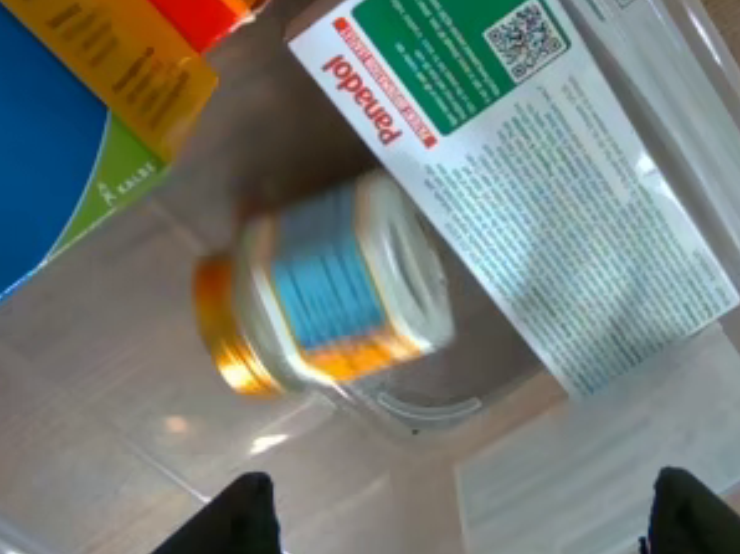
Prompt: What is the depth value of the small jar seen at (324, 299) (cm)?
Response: 18.7 centimetres

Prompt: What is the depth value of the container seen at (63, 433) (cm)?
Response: 24.1 centimetres

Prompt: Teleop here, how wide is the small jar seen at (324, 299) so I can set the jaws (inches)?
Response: 2.4 inches

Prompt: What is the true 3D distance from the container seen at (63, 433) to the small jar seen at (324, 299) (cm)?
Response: 11.3 centimetres

